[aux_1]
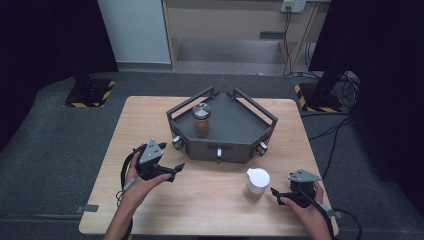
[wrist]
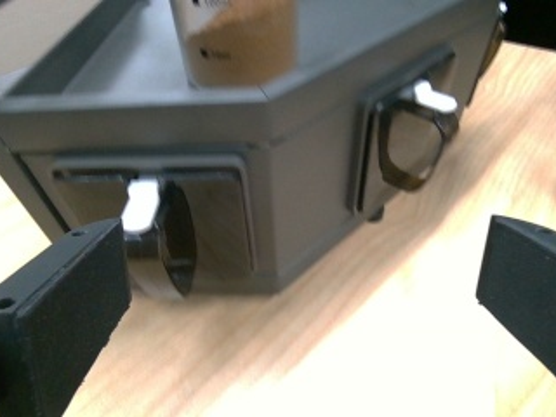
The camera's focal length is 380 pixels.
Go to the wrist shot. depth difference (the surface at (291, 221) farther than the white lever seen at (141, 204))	4 centimeters
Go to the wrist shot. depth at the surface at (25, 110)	11 centimeters
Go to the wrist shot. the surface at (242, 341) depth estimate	17 centimeters
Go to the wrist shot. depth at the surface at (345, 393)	15 centimeters
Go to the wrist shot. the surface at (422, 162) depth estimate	19 centimeters
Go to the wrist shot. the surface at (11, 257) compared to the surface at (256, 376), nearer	The surface at (256, 376)
